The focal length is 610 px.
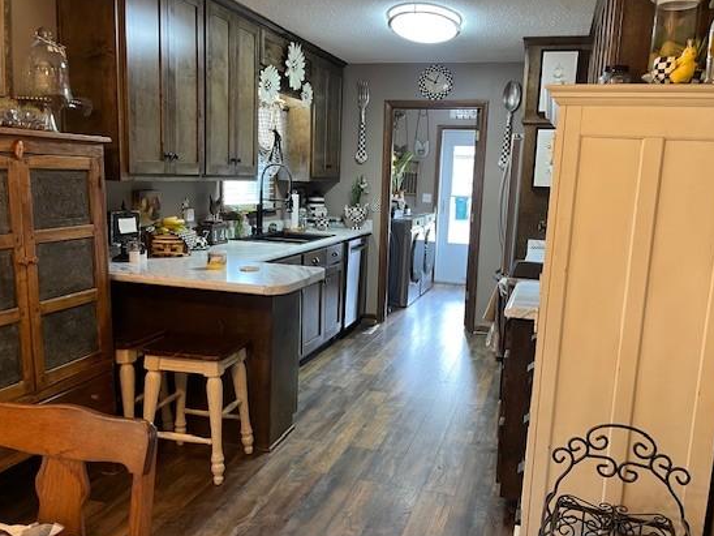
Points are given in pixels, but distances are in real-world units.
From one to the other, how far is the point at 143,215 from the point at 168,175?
0.38 meters

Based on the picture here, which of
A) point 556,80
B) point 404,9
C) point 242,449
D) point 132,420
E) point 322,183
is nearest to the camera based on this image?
point 132,420

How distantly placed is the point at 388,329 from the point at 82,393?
3289 mm

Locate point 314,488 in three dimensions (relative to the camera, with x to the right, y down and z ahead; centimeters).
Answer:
(-19, 98, 269)

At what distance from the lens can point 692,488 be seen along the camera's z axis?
1.55 m

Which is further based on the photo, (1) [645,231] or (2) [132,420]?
(1) [645,231]

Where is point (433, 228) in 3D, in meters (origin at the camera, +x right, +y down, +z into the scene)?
(0.99, -0.50, 7.84)

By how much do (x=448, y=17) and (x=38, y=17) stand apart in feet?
7.27

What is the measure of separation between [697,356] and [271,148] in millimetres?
3731

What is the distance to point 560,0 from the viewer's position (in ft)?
11.1

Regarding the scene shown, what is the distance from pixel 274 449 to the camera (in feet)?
10.0

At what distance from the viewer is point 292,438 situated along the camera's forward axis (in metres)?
3.18

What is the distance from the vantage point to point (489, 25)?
398 centimetres

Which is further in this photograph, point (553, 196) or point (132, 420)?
point (553, 196)

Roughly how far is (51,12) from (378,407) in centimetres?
268

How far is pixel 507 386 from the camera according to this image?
238 cm

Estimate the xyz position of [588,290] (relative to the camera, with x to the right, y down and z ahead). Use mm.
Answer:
(609, 58, 1584)

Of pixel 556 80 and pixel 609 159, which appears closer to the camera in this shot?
pixel 609 159

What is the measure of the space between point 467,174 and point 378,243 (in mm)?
2742

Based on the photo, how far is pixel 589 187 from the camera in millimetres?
1545

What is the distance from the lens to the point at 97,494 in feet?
8.51

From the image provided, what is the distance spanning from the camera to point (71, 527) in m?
1.20

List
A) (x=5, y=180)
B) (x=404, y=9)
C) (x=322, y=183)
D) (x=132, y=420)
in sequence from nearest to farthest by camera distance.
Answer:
(x=132, y=420) → (x=5, y=180) → (x=404, y=9) → (x=322, y=183)
